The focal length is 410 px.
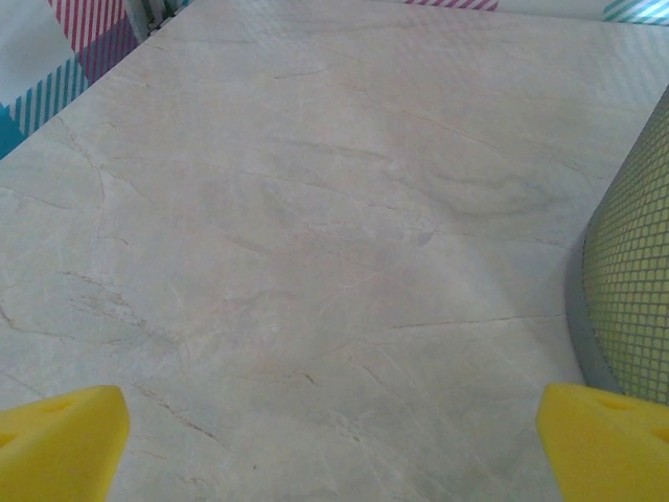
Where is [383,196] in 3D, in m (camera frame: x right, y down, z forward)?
(0.029, -0.030, 0.219)

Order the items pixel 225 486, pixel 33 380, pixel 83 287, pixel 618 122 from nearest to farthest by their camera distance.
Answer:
1. pixel 225 486
2. pixel 33 380
3. pixel 83 287
4. pixel 618 122

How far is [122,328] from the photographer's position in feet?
0.566

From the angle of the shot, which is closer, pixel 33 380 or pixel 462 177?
pixel 33 380

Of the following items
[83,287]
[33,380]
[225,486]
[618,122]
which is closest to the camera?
[225,486]

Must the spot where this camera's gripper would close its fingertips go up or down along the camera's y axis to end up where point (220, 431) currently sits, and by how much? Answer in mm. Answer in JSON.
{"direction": "down", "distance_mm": 29}

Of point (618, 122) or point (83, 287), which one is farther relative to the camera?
point (618, 122)

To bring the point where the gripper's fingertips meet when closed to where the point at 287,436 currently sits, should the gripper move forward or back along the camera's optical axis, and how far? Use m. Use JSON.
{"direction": "forward", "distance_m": 0.051}

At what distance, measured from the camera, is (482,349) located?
0.535 feet

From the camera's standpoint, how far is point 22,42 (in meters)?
0.315

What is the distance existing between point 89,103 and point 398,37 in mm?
243

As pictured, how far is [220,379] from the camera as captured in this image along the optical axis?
0.518ft

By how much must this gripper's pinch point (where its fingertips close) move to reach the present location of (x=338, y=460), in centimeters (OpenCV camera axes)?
(0.2, 3.6, 4.6)

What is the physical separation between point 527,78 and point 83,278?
309 mm

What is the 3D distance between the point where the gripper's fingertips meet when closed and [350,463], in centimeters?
5.8

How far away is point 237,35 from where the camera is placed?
0.347m

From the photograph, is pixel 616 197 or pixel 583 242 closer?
pixel 616 197

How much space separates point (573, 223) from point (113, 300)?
22.3 centimetres

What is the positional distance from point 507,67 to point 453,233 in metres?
0.179

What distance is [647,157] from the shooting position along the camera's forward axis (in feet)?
0.437

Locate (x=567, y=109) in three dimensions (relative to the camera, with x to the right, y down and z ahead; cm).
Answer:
(15.7, -9.4, 26.8)

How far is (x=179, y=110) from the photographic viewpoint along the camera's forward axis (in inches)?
10.85

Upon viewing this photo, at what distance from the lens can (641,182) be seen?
0.134 metres

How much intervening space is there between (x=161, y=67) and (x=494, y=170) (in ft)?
0.840

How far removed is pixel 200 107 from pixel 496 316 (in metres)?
0.227

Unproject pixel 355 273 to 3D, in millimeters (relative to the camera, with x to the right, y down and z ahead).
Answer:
(12, 10, 188)

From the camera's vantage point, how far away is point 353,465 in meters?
0.138
